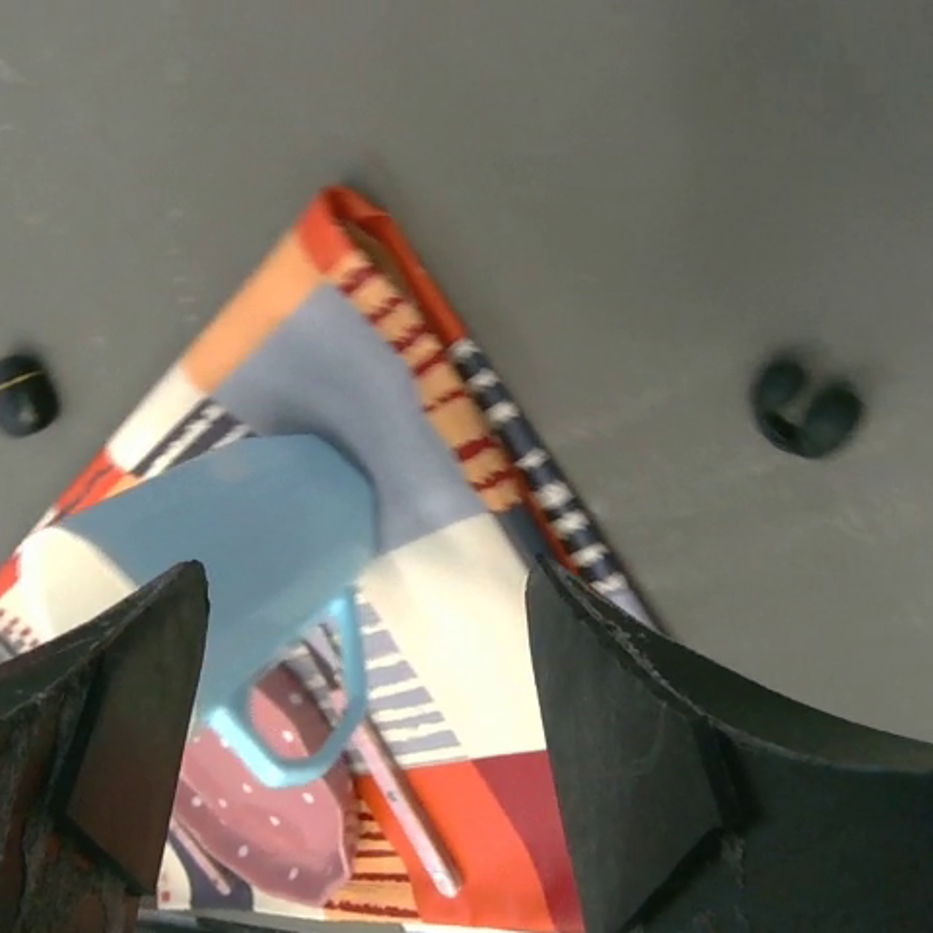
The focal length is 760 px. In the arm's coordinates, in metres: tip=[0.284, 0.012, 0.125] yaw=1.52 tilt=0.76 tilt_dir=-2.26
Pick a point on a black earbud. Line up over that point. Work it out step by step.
Black earbud: pixel (825, 426)
Going straight down, the gripper lands at: (600, 411)
Offset right in the image: about 0.060 m
Offset up in the image: about 0.014 m
Image right, in the arm's axes = (cos(yaw), sin(yaw)) = (cos(1.52), sin(1.52)) = (0.051, 0.999)
Image up, in the arm's axes = (-sin(yaw), cos(yaw)) = (-0.999, 0.051)
Move = offset right * image right + offset up * image up = 0.060 * (0.051, 0.999) + 0.014 * (-0.999, 0.051) = (-0.011, 0.061) m
Target = tip + move = (0.284, 0.012) + (-0.011, 0.061) = (0.273, 0.073) m
Length of the move = sqrt((-0.011)^2 + 0.061^2) = 0.062 m
Lined up to begin with (within 0.02 m)? 0.062 >= 0.02, so no
